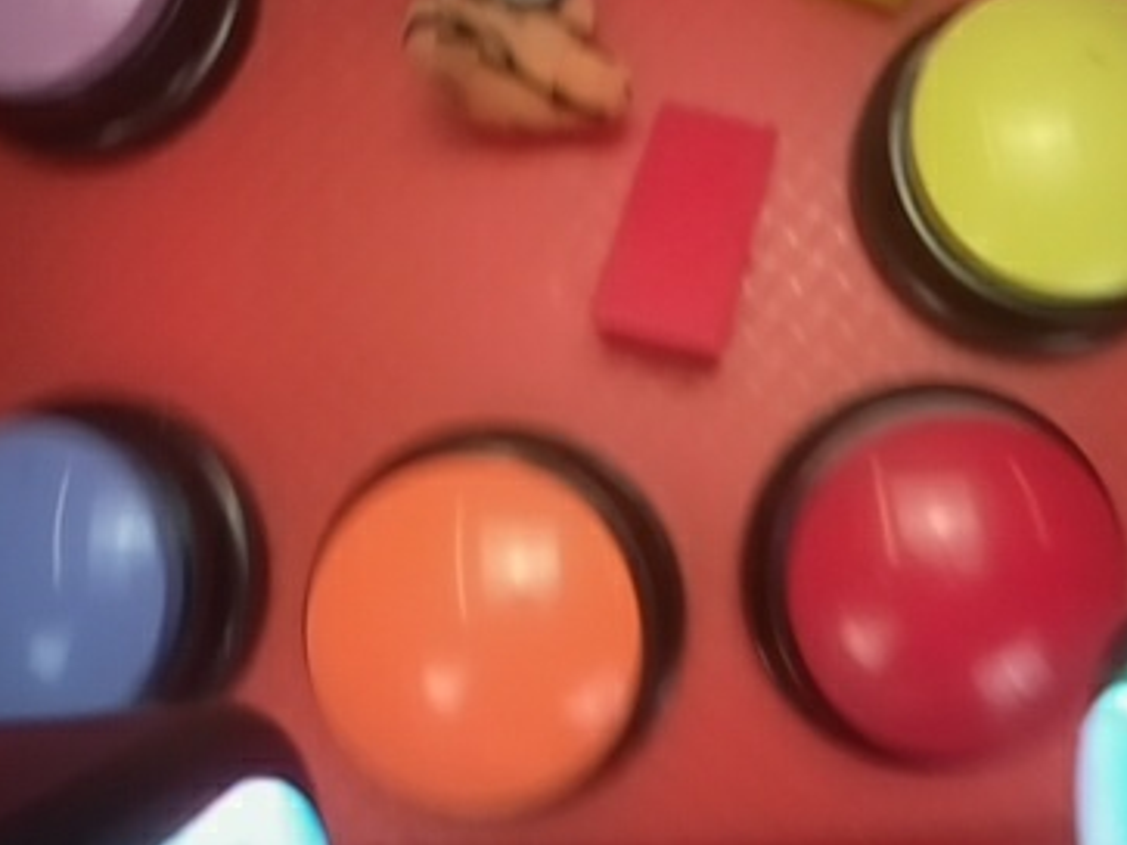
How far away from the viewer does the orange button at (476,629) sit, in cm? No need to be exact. 21 cm
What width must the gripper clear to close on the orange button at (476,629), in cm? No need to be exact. 7 cm
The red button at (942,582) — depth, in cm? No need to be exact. 21 cm
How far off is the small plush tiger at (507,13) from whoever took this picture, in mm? 225 mm
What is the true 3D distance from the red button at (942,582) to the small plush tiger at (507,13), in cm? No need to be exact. 15 cm
